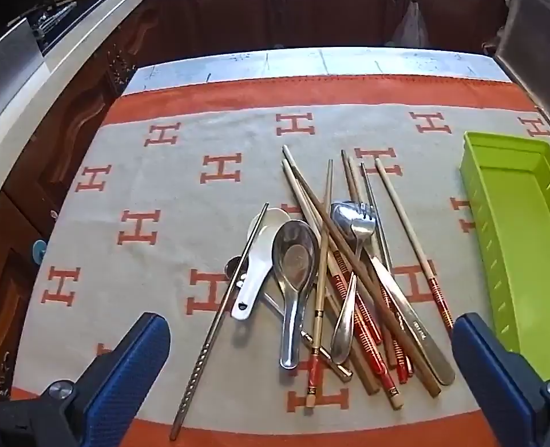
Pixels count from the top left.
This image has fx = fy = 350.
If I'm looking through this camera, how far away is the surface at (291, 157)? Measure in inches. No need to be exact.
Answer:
Depth: 15 in.
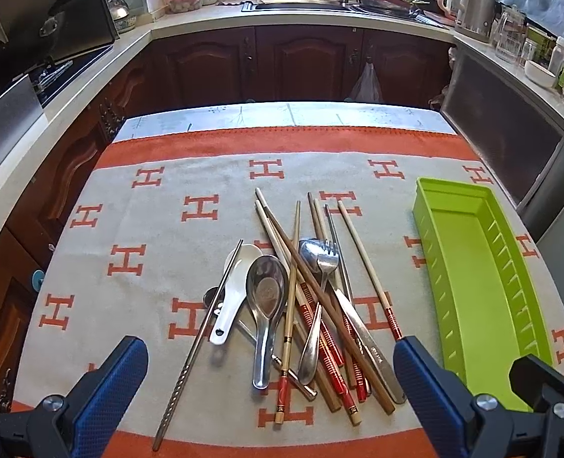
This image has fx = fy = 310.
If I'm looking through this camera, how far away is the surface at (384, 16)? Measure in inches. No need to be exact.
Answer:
Depth: 35 in.
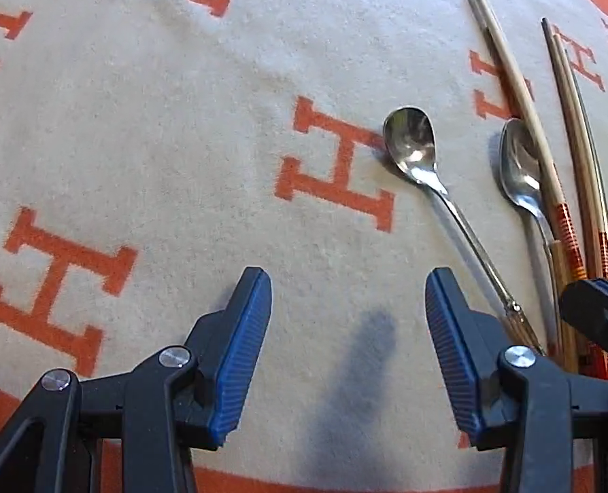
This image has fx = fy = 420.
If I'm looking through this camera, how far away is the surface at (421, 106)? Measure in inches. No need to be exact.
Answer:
Depth: 7 in.
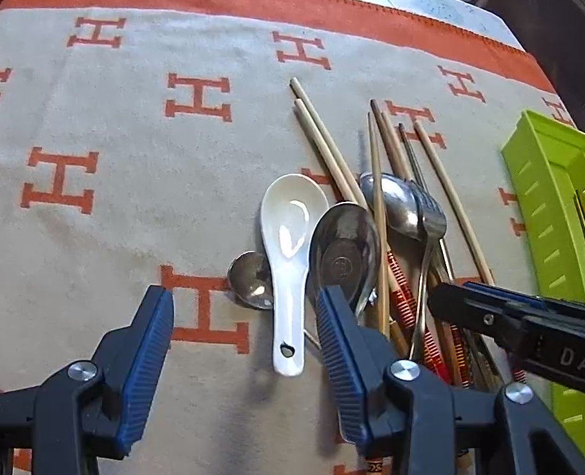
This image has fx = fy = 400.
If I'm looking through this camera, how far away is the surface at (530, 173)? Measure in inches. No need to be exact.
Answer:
Depth: 11 in.
